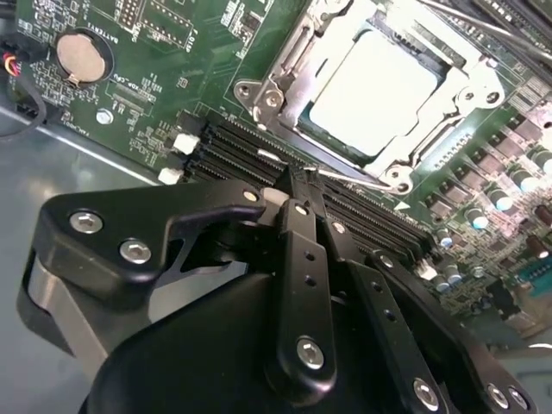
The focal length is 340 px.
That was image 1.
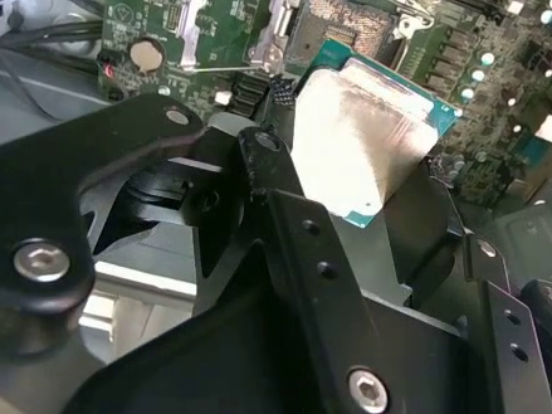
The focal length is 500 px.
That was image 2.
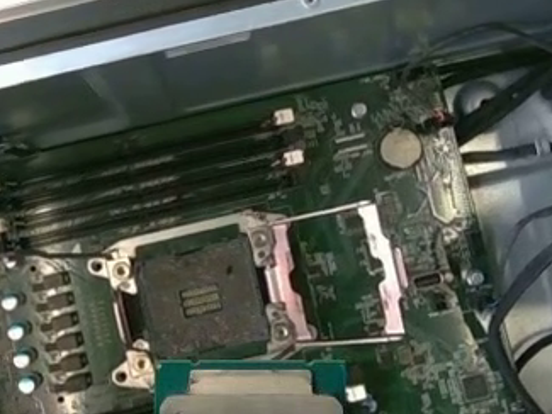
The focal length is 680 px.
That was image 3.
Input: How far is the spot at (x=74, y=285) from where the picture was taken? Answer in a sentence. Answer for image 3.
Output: Measured from the camera, the spot at (x=74, y=285) is 32.8 centimeters away.
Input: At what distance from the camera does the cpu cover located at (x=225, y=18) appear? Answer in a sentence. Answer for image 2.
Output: The camera depth at the cpu cover located at (x=225, y=18) is 30.5 centimeters.
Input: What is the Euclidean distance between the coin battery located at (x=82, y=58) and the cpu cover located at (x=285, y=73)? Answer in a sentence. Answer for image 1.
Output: Measured point to point, the coin battery located at (x=82, y=58) and the cpu cover located at (x=285, y=73) are 8.5 centimeters apart.
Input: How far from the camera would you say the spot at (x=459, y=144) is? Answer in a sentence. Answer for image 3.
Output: In camera coordinates, the spot at (x=459, y=144) has a depth of 35.9 centimeters.
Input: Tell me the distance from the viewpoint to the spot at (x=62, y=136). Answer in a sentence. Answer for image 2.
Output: Measured from the camera, the spot at (x=62, y=136) is 8.6 centimeters away.
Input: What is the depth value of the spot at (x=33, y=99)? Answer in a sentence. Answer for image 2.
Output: The camera depth at the spot at (x=33, y=99) is 31.5 centimeters.
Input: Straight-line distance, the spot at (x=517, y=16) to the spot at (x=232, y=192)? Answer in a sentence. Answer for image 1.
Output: The spot at (x=232, y=192) lies at a distance from the spot at (x=517, y=16) of about 12.8 centimeters.
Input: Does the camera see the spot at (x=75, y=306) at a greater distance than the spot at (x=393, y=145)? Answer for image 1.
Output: No
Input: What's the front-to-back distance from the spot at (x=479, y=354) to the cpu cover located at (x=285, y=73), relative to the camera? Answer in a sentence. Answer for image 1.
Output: The depth of the cpu cover located at (x=285, y=73) exceeds that of the spot at (x=479, y=354) by 5.3 centimeters.
